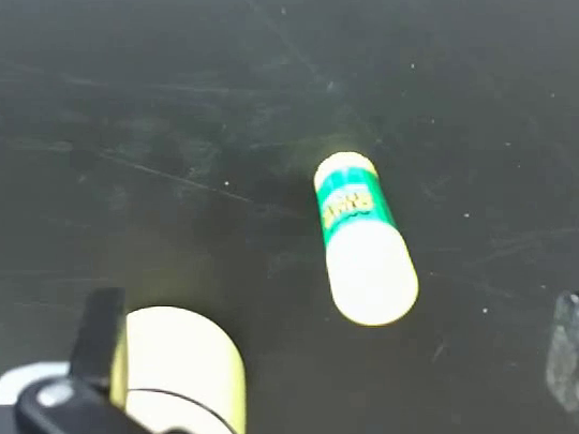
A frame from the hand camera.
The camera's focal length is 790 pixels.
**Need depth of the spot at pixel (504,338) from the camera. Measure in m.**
0.434 m

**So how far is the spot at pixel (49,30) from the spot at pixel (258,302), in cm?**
17.5 cm

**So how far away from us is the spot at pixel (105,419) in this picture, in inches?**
4.2 in

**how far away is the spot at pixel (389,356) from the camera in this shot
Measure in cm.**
43.6 cm

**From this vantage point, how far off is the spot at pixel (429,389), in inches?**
17.6 in

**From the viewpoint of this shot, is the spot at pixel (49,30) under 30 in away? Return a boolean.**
true

